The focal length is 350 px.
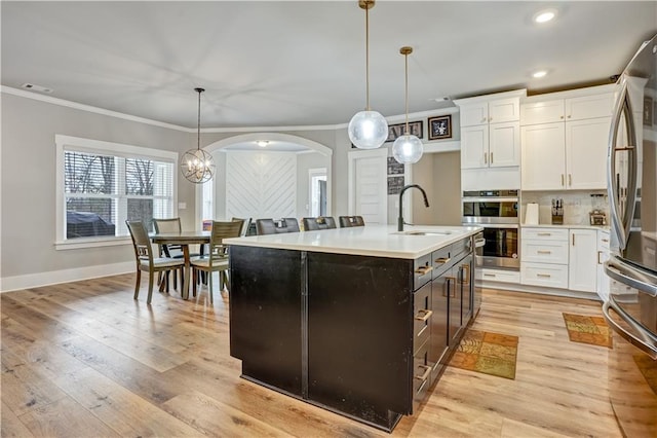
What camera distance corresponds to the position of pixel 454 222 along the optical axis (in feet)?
18.6

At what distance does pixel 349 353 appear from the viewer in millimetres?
1699

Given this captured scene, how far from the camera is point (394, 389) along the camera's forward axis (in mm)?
1580

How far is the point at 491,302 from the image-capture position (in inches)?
151

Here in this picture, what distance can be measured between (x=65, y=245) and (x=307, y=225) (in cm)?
393

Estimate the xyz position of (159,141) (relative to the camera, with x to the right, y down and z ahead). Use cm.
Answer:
(-291, -133, 600)

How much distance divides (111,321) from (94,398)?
4.77ft

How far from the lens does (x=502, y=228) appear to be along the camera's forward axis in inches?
169

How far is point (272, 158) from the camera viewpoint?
8.70 meters

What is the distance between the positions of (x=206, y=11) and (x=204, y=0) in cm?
15

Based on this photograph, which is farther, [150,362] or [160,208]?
[160,208]

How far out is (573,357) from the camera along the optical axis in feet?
7.91

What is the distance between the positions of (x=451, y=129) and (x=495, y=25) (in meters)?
2.36

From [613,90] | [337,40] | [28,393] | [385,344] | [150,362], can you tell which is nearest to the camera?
[385,344]

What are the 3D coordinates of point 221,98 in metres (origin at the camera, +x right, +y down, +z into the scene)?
(-1.45, -1.63, 4.70)

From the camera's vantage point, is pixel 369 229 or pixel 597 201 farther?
pixel 597 201

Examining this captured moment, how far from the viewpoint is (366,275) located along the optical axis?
5.39 feet

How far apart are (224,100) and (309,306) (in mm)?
3854

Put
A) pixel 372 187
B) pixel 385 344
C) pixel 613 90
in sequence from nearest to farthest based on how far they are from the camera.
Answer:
1. pixel 385 344
2. pixel 613 90
3. pixel 372 187

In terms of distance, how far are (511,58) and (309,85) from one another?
219 cm

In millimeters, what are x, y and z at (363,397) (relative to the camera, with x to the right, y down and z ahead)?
(170, 852, 1667)

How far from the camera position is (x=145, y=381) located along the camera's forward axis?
2.06 m

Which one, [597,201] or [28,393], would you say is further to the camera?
[597,201]
